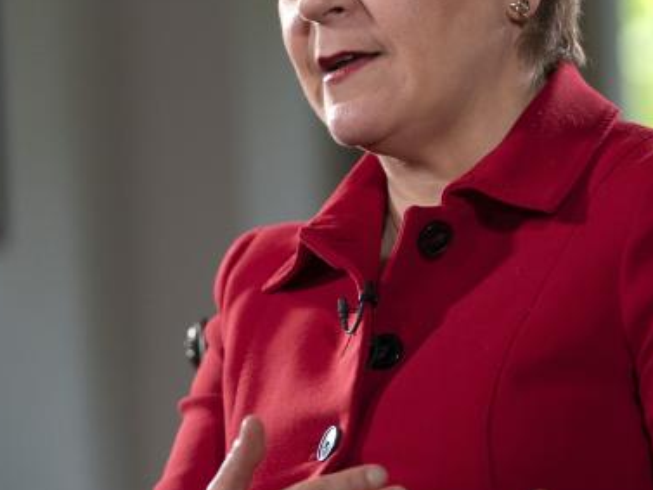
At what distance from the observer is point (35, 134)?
8.26 m

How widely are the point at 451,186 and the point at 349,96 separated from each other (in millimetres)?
137

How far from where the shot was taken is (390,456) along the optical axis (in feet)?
11.0

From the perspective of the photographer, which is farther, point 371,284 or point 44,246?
point 44,246

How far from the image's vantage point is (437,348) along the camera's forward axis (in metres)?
3.39

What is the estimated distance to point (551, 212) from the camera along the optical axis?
3.46 metres

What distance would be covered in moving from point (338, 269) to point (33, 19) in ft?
15.3

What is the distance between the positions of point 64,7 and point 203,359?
438 centimetres

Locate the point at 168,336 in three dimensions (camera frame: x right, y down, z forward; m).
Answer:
(-0.31, 0.18, 8.43)

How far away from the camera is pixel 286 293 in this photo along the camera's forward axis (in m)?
3.81

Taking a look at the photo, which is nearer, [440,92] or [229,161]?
[440,92]

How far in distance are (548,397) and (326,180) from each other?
17.3 feet

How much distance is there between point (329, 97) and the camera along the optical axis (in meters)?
3.65

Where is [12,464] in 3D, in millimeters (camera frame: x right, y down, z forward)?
(-577, 405, 7906)

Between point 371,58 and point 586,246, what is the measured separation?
1.15 ft

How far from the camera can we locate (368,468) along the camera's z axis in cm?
297

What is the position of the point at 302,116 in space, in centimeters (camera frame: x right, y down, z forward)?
(-5, -26, 852)

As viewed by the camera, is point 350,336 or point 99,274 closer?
point 350,336

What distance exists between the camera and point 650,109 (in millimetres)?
9346

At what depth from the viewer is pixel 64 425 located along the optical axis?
27.0ft

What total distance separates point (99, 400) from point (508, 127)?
4.75 m
